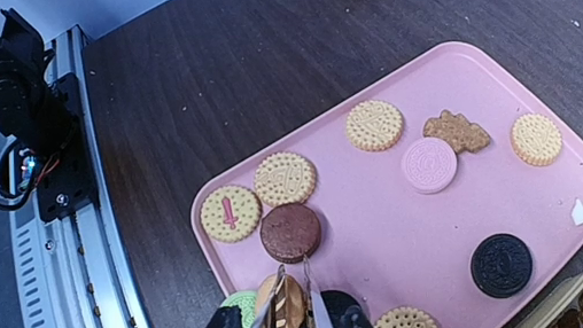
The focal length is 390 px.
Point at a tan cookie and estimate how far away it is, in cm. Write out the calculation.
Location: (373, 120)
Edges: (347, 126), (403, 126)
Span in the image = 403 - 347 = 56 px
Physical span ≈ 4.7 cm
Depth = focal length · physical span / span in the image = 390 · 4.7 / 56 = 32.7 cm
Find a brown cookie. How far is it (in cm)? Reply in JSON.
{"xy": [465, 135], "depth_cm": 29.1}
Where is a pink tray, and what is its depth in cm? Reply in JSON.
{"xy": [398, 244], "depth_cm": 26.3}
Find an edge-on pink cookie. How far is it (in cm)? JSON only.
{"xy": [429, 161], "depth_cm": 28.5}
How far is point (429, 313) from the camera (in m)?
0.229
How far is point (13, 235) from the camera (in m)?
0.326
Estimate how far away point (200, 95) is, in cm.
39.0
